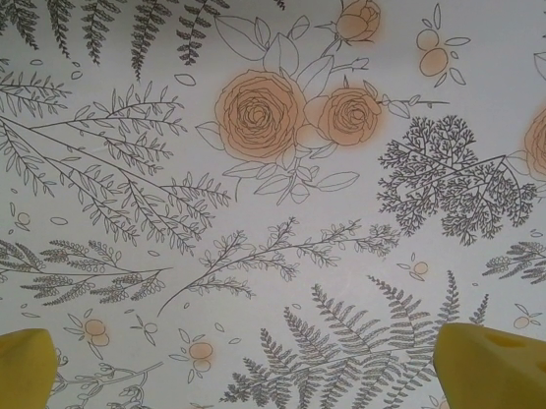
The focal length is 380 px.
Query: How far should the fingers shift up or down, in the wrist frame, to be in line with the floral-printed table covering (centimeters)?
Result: 0.4 cm up
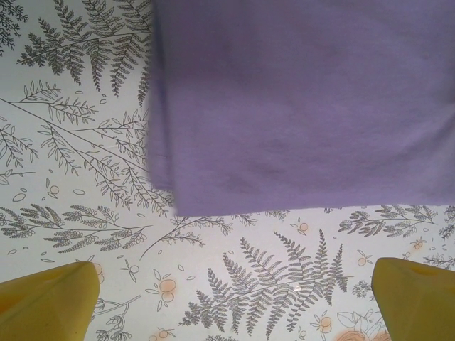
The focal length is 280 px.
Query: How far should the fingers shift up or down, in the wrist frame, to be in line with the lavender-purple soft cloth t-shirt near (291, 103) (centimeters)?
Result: 2.3 cm up
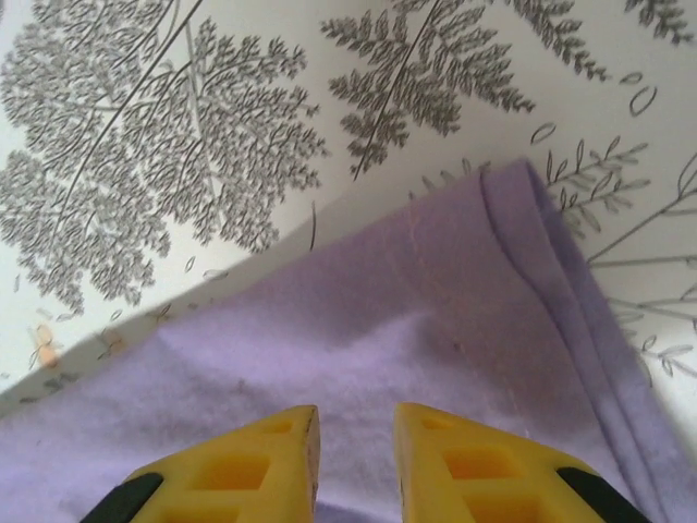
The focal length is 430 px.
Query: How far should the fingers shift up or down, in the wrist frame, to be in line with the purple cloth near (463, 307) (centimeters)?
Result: 2.1 cm up
